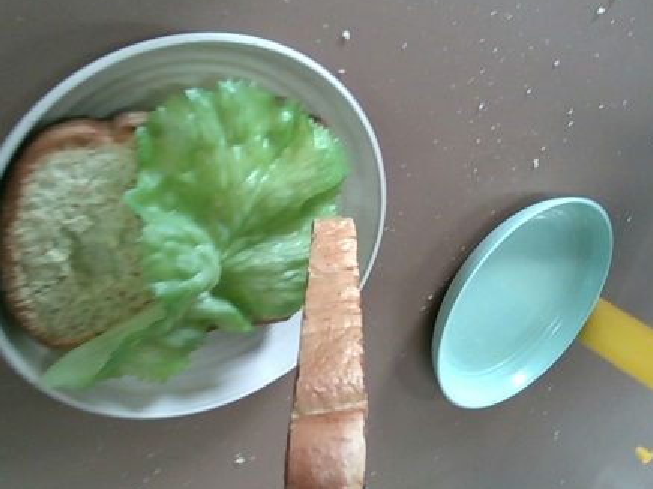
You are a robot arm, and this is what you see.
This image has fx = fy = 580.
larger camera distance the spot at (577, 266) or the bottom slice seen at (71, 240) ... The spot at (577, 266).
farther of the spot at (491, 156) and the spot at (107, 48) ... The spot at (491, 156).
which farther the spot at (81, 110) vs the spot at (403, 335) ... The spot at (403, 335).
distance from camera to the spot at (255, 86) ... 0.271 metres.
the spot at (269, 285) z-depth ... 0.284 metres.
